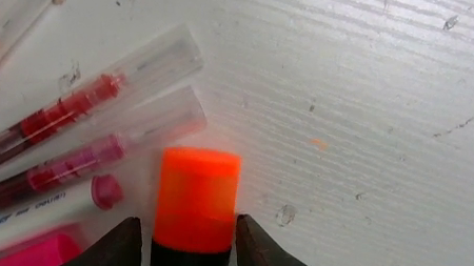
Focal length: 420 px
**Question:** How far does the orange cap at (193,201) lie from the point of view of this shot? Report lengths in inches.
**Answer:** 5.3

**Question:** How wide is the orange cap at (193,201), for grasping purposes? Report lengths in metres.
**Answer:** 0.027

